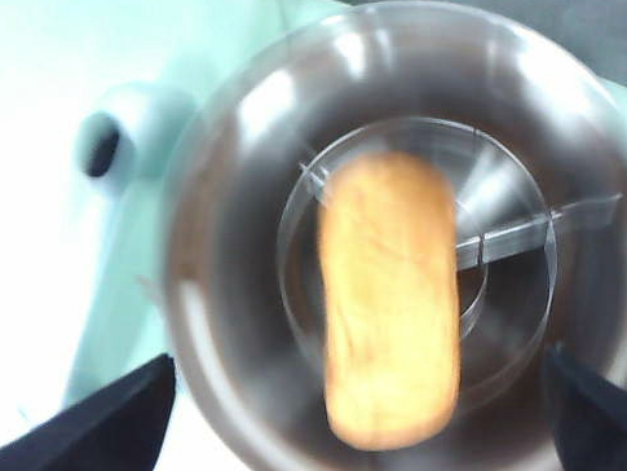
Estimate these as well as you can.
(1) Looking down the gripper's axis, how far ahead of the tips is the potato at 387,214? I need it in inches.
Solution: approximately 2.6 in
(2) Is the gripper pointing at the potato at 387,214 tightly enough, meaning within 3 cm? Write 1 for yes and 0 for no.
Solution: 1
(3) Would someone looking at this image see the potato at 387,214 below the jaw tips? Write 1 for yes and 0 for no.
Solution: 0
